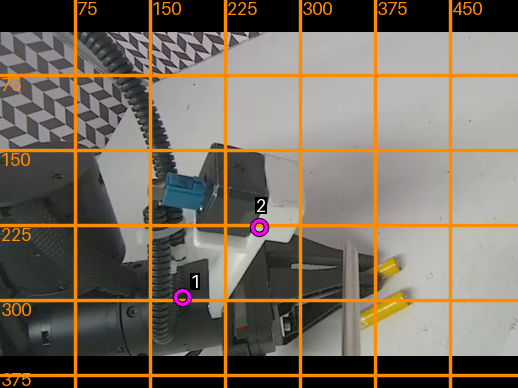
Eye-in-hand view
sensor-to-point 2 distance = 19.8cm
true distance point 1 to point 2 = 8.0cm
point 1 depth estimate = 25.2cm
